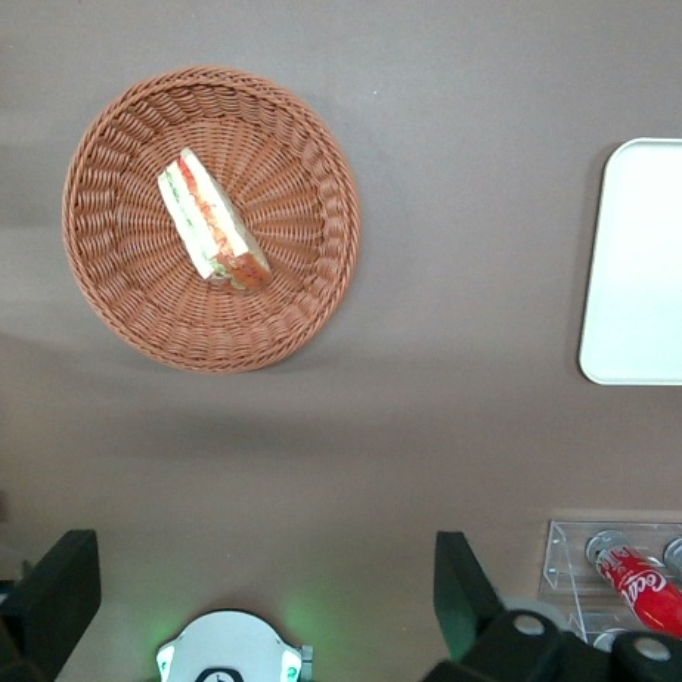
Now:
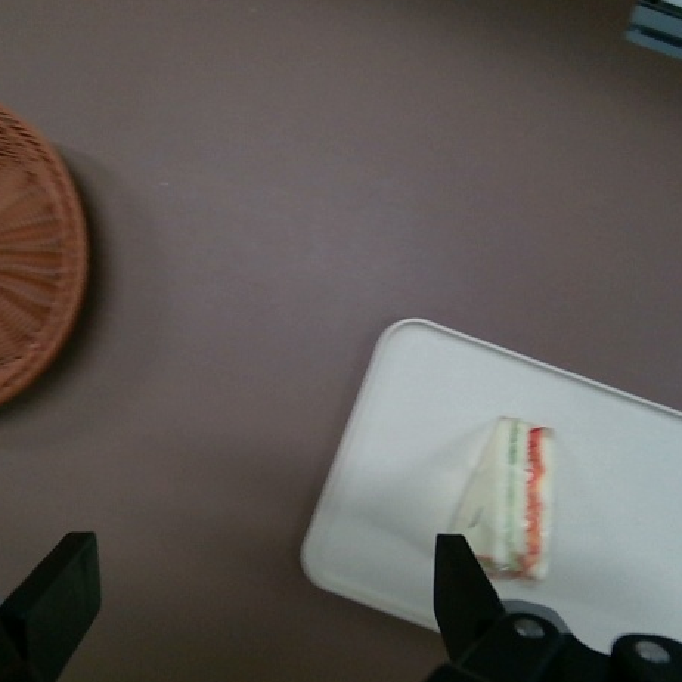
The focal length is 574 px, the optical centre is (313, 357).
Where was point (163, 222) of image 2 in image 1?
[385, 129]
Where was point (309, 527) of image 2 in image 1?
[576, 344]
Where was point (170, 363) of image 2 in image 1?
[427, 252]
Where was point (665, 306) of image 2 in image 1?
out of view
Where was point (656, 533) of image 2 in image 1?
out of view
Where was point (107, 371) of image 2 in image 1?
[375, 276]
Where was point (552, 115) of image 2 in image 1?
out of view
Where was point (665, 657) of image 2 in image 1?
on the gripper
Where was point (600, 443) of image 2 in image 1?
out of view
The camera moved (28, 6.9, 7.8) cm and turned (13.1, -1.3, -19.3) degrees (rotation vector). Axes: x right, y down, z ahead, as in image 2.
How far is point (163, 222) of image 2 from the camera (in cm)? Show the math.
Same point in image 1: (385, 129)
Lens distortion: small
Without the rotation = (385, 129) rotated by (-13.1, 1.3, 19.3) degrees = (440, 304)
Parallax in x = 440 - 163 = 277 px
Pixels from centre = 440 - 313 = 127 px
Depth = (focal length * move right - pixels from centre * move ahead) / parallax = (574 * 28 - 127 * 7.8) / 277 = (16072 - 990.6) / 277 = 15081.4 / 277 = 54.4 cm
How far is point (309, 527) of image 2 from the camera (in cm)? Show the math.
Same point in image 1: (576, 344)
Lens distortion: small
Without the rotation = (576, 344) rotated by (-13.1, 1.3, 19.3) degrees = (569, 571)
Parallax in x = 569 - 309 = 260 px
Pixels from centre = 569 - 313 = 256 px
Depth = (focal length * move right - pixels from centre * move ahead) / parallax = (574 * 28 - 256 * 7.8) / 260 = (16072 - 1996.8) / 260 = 14075.2 / 260 = 54.1 cm
